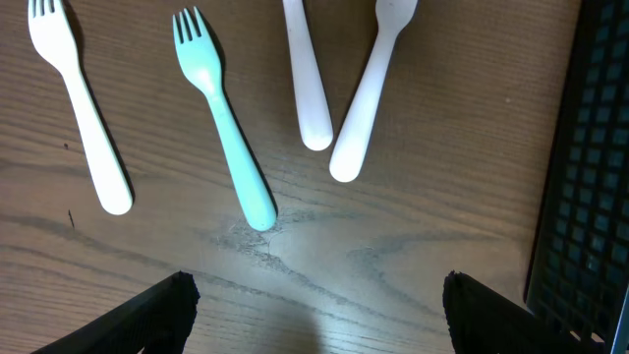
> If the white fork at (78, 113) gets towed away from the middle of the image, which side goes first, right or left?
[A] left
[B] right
[A]
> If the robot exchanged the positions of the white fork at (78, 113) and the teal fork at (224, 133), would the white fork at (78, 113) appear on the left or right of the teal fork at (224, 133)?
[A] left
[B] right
[B]
